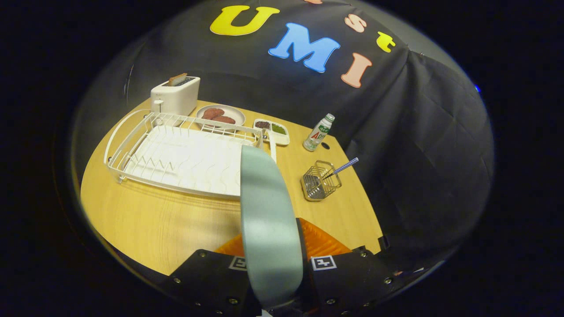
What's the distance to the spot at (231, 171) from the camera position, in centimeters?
The depth is 36.6 centimeters.
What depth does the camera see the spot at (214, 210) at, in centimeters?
Around 28.4 centimeters.
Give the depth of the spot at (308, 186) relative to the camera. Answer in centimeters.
Roughly 41.2 centimeters.
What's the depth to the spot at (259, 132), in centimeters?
The spot at (259, 132) sits about 43.9 centimeters away.
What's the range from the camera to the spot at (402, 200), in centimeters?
Maybe 69.1 centimeters.
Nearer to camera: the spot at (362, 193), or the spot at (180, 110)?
Going with the spot at (180, 110).
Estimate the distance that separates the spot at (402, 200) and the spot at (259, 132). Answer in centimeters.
About 97.3 centimeters.
